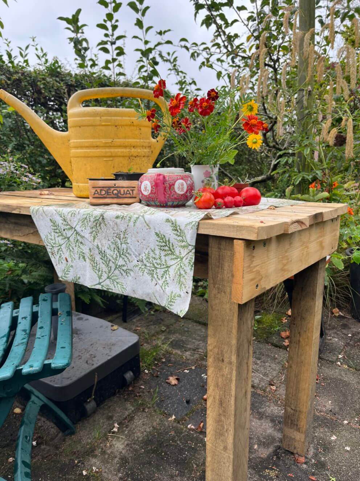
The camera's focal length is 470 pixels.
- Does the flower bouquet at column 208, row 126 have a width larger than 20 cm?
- yes
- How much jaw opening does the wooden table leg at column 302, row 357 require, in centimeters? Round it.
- 8 cm
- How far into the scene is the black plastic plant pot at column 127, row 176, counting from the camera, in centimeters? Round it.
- 140 cm
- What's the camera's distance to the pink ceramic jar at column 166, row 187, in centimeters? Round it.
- 124 cm
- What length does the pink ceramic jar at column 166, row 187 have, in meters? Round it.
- 0.15 m
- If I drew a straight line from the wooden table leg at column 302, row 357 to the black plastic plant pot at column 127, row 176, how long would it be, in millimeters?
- 751 mm
